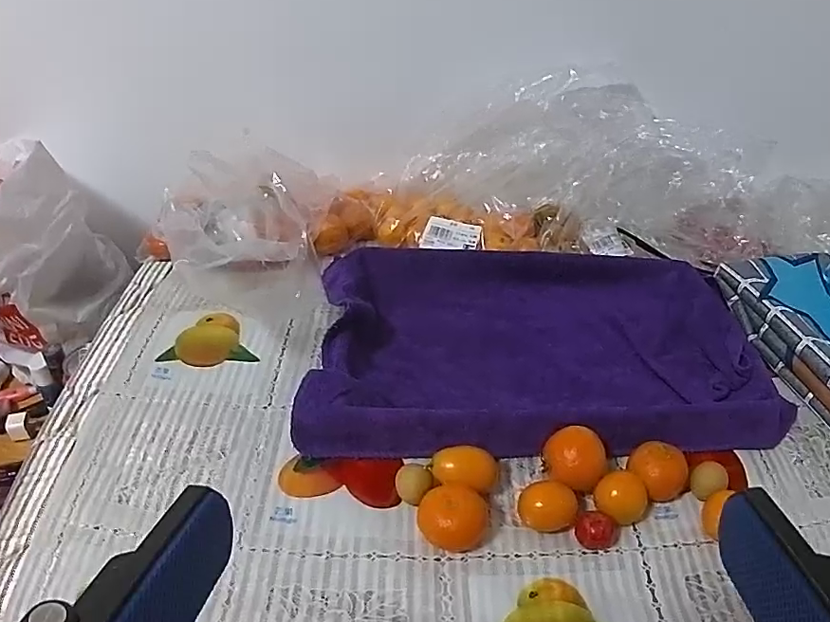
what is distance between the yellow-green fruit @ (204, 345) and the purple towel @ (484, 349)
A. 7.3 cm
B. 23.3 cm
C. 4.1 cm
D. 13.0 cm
B.
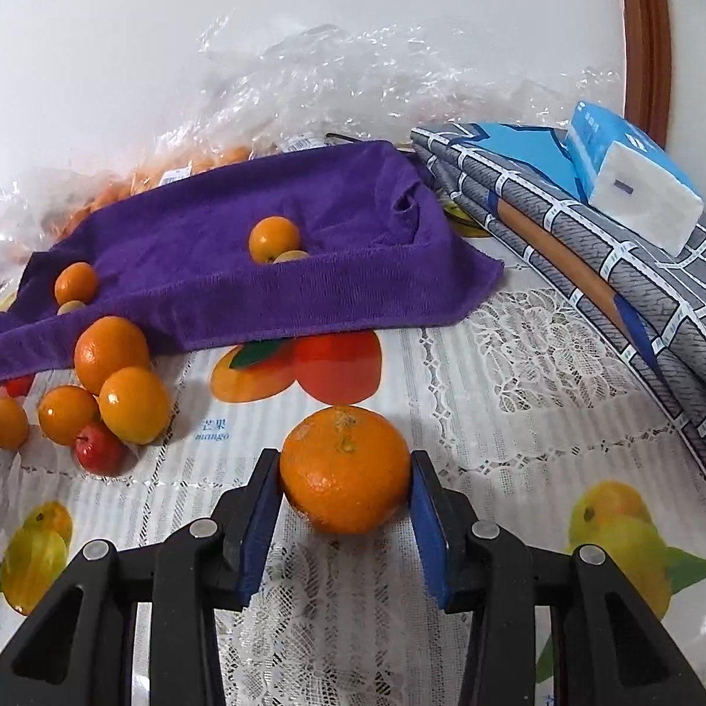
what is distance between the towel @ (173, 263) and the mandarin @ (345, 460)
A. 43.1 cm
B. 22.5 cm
B.
